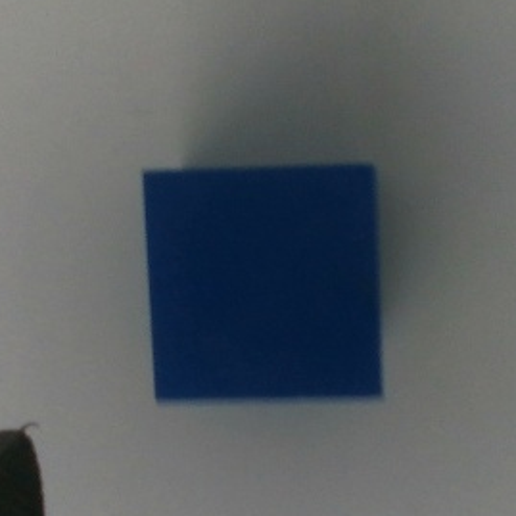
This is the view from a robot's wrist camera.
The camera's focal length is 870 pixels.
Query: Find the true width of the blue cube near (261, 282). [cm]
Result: Looks like 5.1 centimetres.
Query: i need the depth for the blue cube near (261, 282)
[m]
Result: Roughly 0.187 metres.
